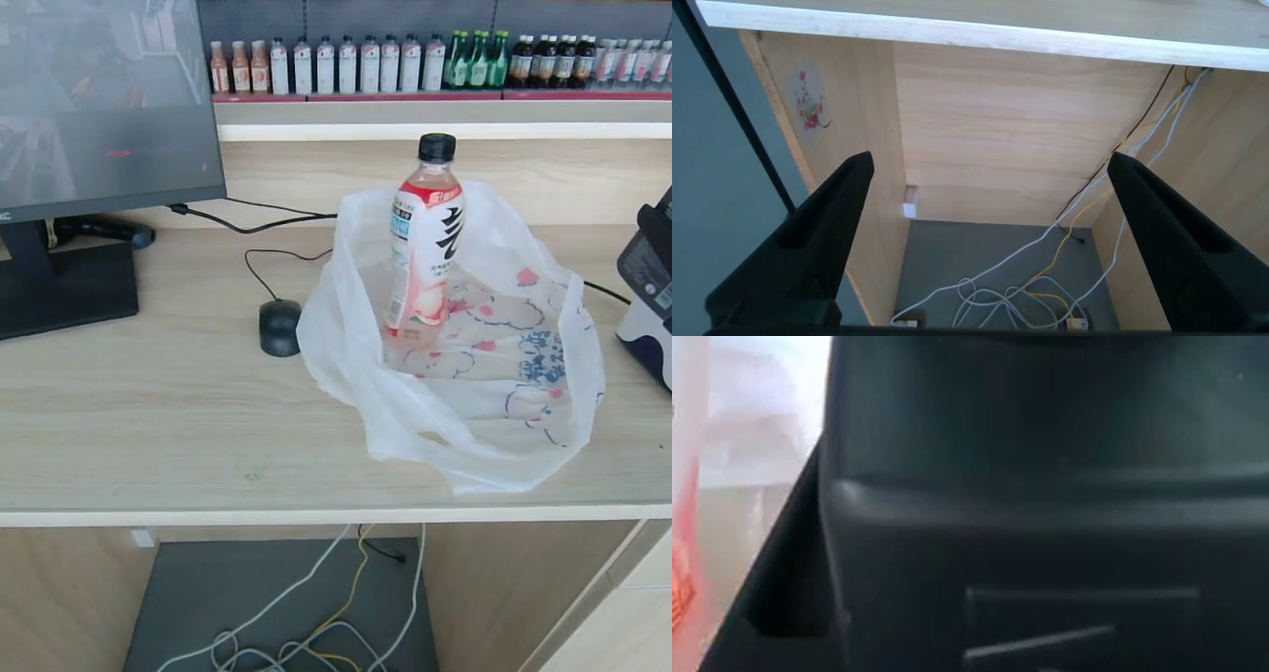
Input: Which of these two is further from the camera: pixel (797, 395), pixel (1069, 354)?
Output: pixel (797, 395)
Input: Estimate the real-world distance between pixel (742, 653) and pixel (1069, 354). (Unit: cm)
Output: Straight line: 4.6 cm.
Input: From the camera, how far is pixel (720, 514) in cm?
Output: 36.5 cm.
Input: Is pixel (1204, 601) nearer to the camera than pixel (742, 653), or the other way round?
Output: It looks like pixel (1204, 601) is nearer.
Input: hey which is further back, pixel (725, 406) or pixel (1263, 659)
Output: That's pixel (725, 406).
